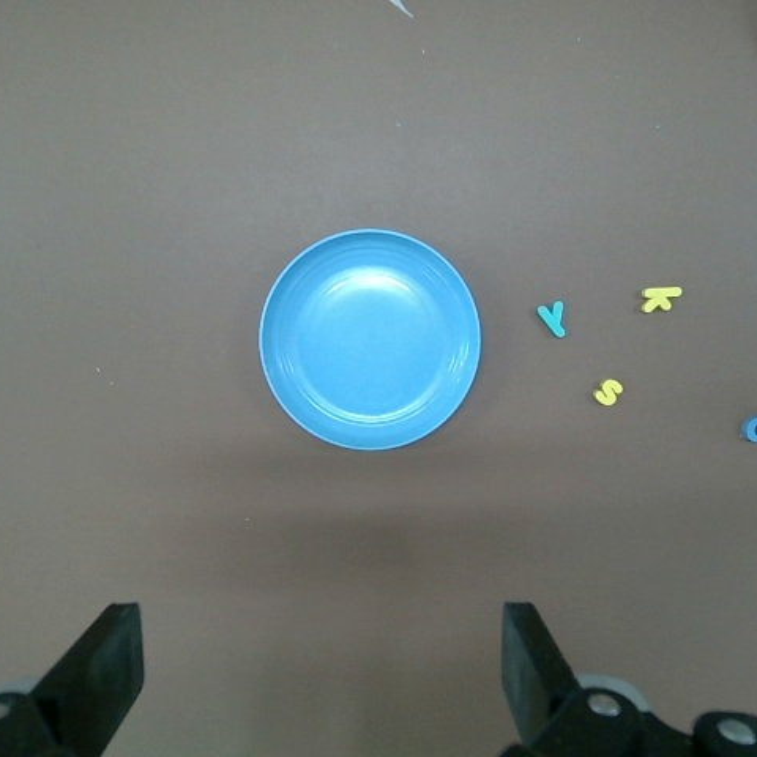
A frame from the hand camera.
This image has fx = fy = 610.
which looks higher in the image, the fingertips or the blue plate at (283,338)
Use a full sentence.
The blue plate at (283,338) is higher in the image.

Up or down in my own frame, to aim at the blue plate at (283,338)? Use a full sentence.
In the camera picture, the jaws need to travel toward the blue plate by going up.

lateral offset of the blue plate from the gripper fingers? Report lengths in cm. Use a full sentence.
The left-right offset of the blue plate with respect to the end effector is 6.3 cm to the left.

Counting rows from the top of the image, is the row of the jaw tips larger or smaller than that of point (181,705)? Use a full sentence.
The row number is smaller for the jaw tips.

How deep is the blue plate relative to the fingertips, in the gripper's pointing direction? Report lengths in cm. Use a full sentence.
Along the tool axis, the blue plate sits beyond the tool tip by 40.0 cm.

